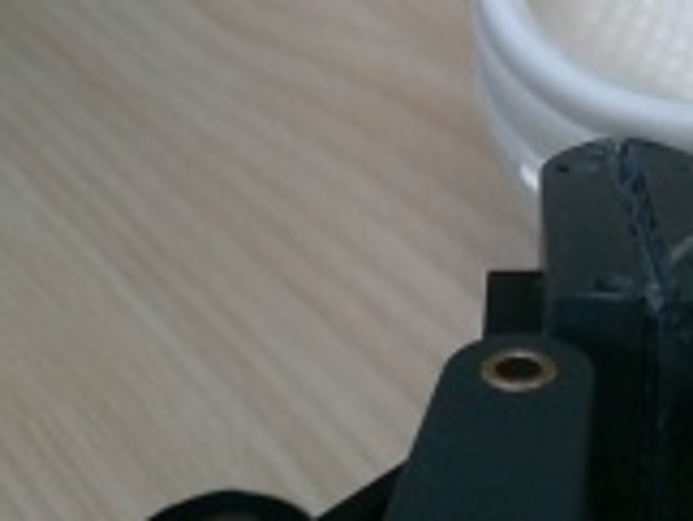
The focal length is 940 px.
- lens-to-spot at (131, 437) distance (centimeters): 18
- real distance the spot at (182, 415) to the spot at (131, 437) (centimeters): 1
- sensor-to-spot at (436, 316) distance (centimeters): 17
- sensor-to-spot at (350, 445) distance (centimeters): 17
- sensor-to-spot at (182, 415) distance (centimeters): 18
